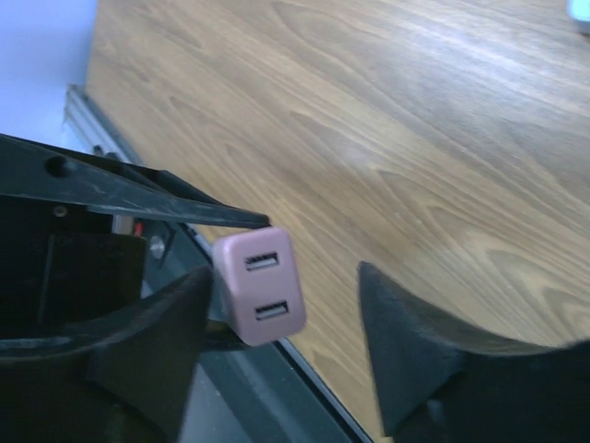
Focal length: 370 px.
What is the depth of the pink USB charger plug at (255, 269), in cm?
13.5
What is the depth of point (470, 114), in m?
0.221
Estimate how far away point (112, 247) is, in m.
0.146
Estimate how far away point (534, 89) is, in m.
0.198
